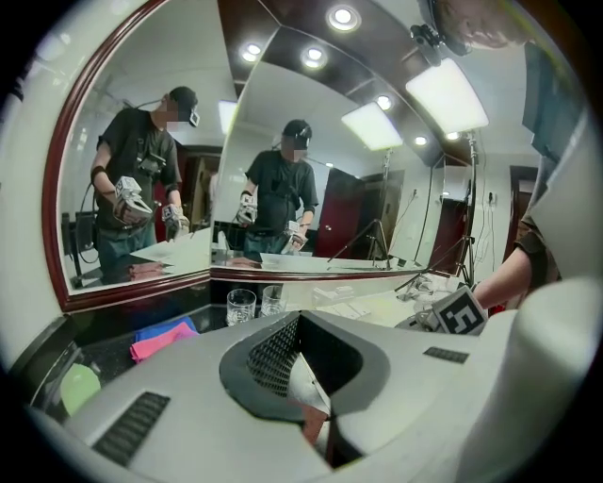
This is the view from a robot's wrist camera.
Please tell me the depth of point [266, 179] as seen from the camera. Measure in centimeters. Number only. 95.6
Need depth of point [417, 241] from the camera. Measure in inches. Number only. 50.3
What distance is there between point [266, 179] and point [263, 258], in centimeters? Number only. 56.0
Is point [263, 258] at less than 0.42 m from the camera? No
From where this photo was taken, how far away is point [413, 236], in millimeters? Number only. 1328
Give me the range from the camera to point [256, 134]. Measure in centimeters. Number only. 153.5
